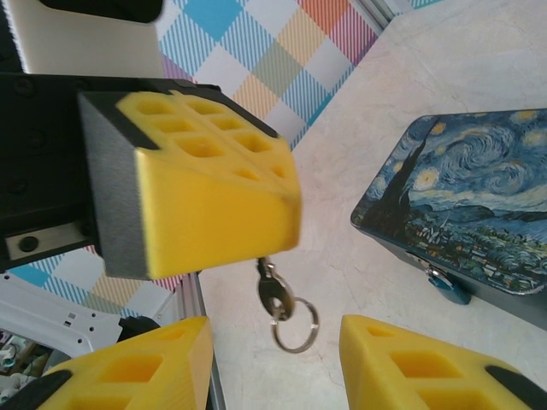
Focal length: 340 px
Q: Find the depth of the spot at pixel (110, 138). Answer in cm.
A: 8.5 cm
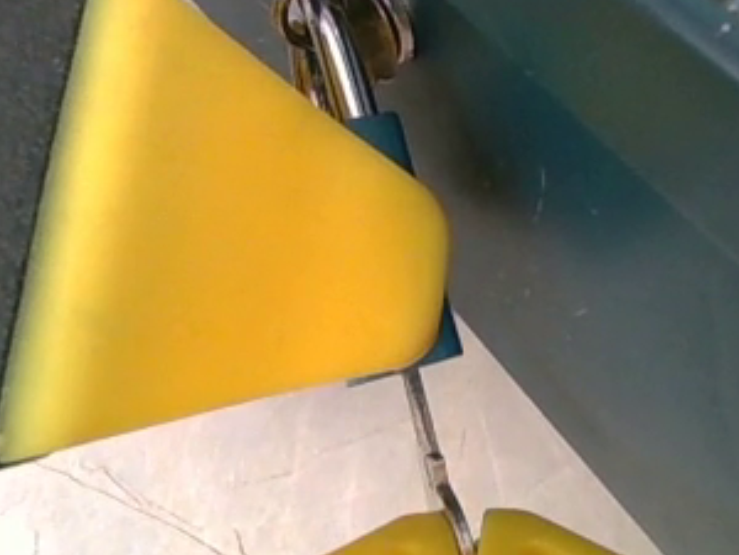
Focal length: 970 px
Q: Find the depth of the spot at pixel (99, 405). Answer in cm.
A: 6.9 cm
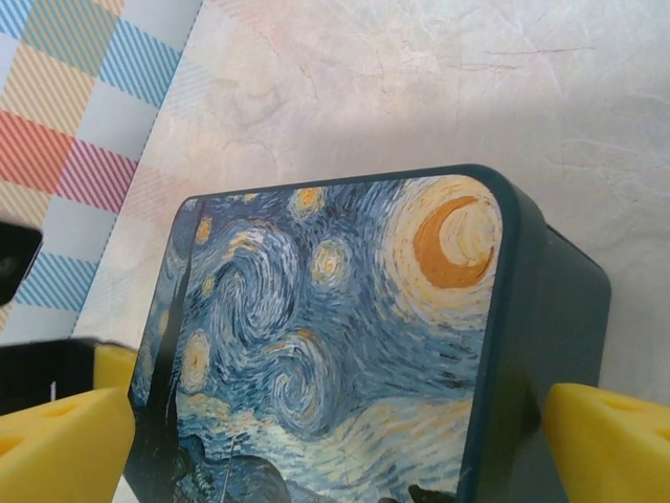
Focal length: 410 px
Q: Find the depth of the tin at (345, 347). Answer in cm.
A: 10.1 cm
